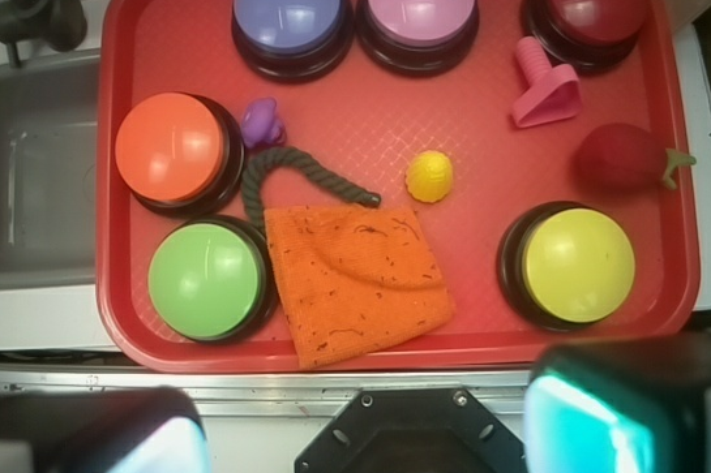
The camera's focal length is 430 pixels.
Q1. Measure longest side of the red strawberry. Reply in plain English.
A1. 0.080 meters.

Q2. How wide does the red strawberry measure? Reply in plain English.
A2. Best guess: 0.042 meters.

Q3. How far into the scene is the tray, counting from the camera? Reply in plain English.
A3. 0.285 meters, roughly.

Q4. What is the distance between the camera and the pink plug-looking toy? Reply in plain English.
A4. 0.274 meters.

